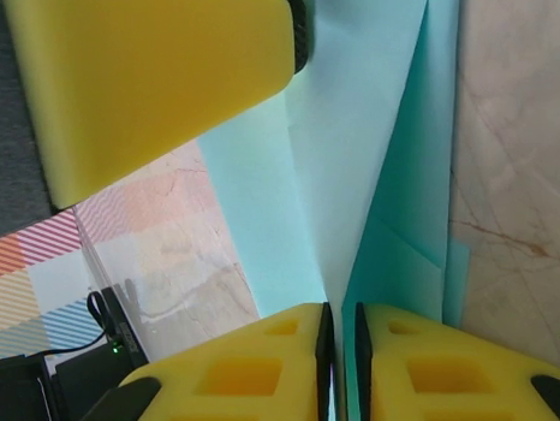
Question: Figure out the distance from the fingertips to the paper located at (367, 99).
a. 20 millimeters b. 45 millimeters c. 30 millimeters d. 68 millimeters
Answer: b.

